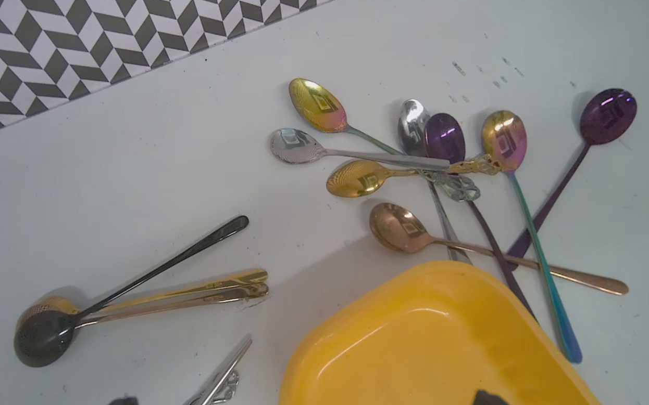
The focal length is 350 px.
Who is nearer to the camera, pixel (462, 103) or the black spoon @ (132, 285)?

the black spoon @ (132, 285)

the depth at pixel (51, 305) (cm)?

~26.9 centimeters

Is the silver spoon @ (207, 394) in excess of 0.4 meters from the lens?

no

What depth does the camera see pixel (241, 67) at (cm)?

~41.3 centimeters

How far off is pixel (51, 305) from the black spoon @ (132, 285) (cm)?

~6.6 centimeters

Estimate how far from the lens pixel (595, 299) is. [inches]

~12.2 inches

